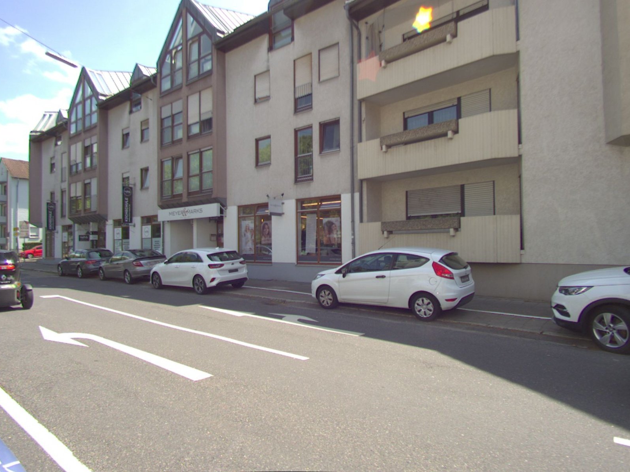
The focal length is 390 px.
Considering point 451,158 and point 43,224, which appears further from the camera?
point 43,224

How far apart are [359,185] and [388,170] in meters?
1.44

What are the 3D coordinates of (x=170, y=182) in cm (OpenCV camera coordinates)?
(-749, -269, 1997)

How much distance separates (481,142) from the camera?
11.1m

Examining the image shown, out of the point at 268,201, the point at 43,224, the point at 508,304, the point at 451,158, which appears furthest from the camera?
the point at 43,224

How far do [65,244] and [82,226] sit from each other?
3759 mm

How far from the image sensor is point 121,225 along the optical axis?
22734 mm

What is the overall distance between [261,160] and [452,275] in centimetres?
1124

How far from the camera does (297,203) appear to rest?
15.9 metres

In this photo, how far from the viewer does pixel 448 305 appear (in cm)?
790

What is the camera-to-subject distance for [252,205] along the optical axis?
683 inches

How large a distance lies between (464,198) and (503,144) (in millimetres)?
2330

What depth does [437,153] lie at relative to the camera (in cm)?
1193

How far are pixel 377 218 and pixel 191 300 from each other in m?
7.01

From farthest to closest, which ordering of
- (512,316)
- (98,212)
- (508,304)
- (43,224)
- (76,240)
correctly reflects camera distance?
(43,224)
(76,240)
(98,212)
(508,304)
(512,316)

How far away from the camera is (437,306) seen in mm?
7968

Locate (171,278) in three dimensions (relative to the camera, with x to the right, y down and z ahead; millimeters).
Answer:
(-5041, 1441, 13513)

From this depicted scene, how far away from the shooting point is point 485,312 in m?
9.30

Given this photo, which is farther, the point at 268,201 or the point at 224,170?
the point at 224,170

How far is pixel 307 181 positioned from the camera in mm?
15639

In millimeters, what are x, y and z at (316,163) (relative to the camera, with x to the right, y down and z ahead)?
(36, -2752, 15291)

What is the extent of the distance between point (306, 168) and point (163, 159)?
831 centimetres

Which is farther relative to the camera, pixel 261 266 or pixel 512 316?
pixel 261 266
